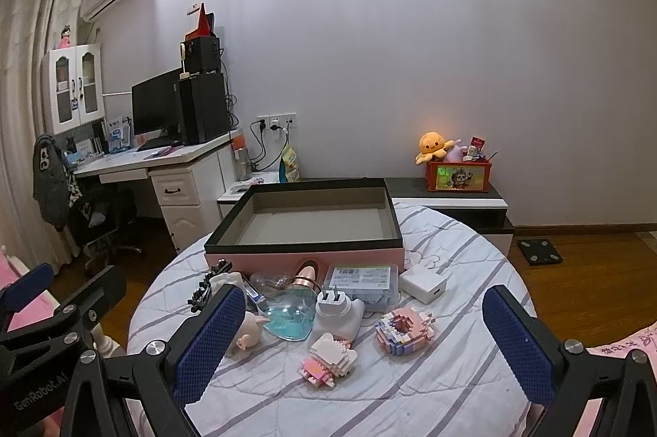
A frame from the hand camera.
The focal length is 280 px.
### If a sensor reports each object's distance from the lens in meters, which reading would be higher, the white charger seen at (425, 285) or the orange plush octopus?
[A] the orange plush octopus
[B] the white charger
[A] the orange plush octopus

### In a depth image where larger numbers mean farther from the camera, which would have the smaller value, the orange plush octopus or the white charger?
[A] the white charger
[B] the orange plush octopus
[A] the white charger

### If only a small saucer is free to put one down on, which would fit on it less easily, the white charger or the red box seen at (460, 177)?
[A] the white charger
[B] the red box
[B] the red box

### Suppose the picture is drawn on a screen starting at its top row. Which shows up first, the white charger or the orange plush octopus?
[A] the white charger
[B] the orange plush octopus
[B] the orange plush octopus

